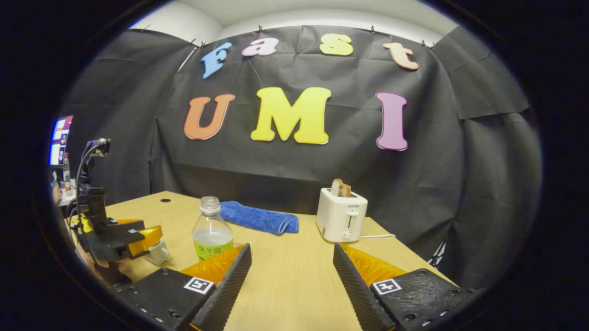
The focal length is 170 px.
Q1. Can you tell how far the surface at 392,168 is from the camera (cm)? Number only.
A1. 61.9

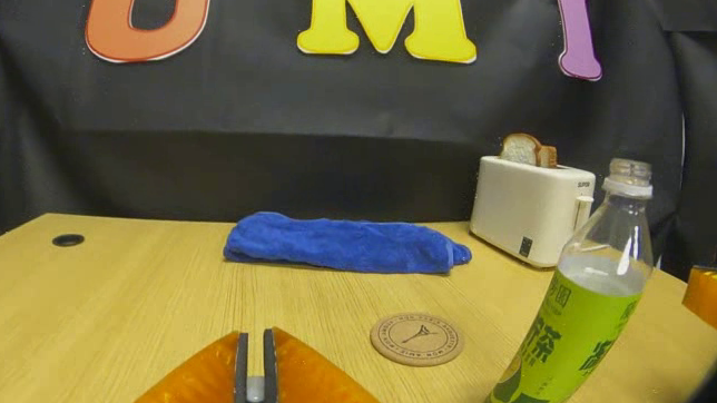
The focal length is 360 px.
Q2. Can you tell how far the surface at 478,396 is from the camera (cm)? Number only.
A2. 22.5

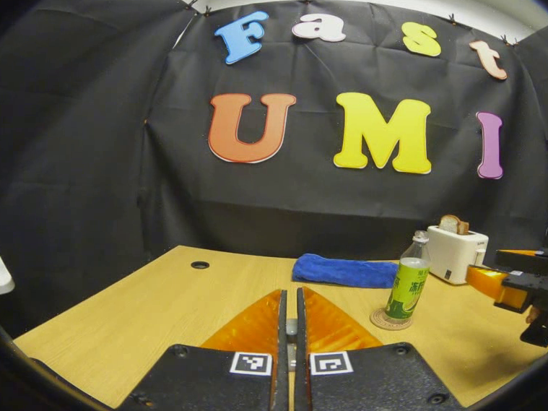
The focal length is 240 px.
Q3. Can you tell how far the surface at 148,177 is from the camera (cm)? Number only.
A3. 77.3

